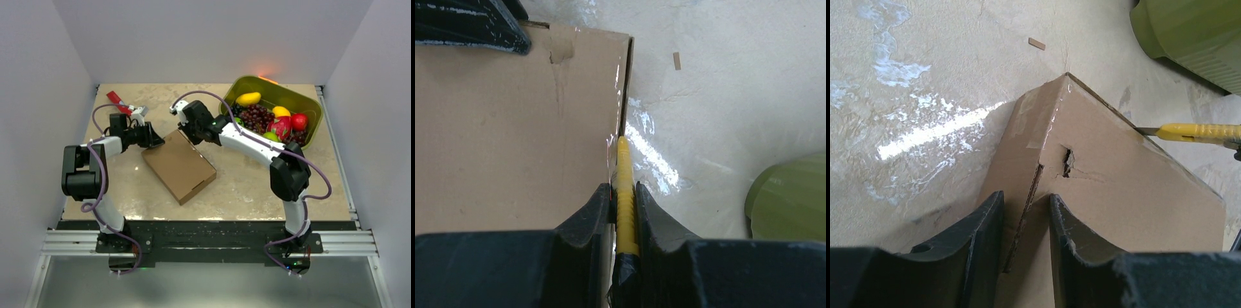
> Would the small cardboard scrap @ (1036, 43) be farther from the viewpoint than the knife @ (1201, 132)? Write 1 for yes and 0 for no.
1
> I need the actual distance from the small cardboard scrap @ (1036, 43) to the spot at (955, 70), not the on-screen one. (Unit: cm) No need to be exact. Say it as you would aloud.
eight centimetres
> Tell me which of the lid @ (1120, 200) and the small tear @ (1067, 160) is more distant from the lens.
the lid
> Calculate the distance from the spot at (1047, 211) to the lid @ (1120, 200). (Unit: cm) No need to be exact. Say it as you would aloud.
six centimetres
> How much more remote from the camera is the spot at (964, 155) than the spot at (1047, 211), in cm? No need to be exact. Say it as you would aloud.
four centimetres
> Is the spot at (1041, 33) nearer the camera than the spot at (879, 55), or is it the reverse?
the spot at (879, 55)
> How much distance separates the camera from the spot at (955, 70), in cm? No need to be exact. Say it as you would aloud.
eighteen centimetres
